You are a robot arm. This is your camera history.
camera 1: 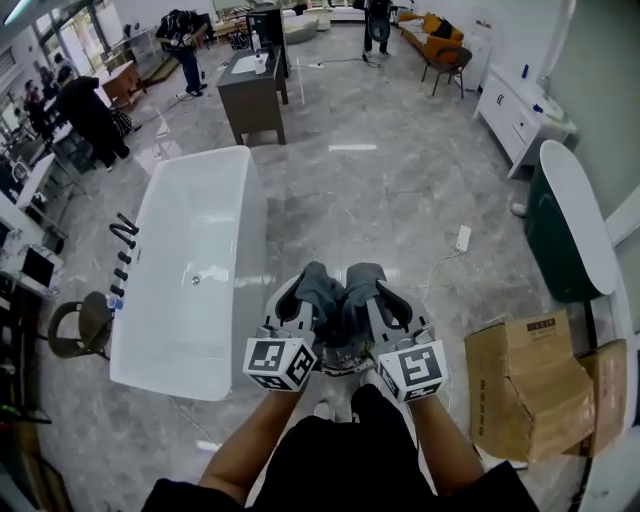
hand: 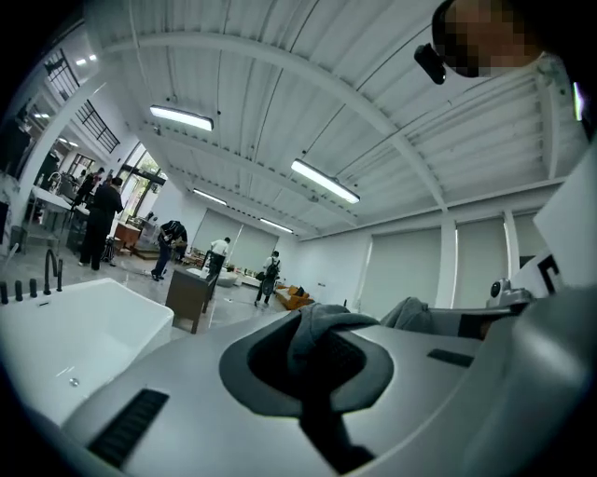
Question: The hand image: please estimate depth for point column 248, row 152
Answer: roughly 221 centimetres

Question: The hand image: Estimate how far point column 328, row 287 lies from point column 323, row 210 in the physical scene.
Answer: roughly 204 centimetres

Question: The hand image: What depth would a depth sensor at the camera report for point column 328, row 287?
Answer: roughly 364 centimetres

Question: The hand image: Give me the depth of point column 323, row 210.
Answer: roughly 346 centimetres

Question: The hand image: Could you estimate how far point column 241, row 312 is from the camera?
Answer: roughly 261 centimetres

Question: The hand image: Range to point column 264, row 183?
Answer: roughly 309 centimetres

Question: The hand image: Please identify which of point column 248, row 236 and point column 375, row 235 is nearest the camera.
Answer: point column 375, row 235

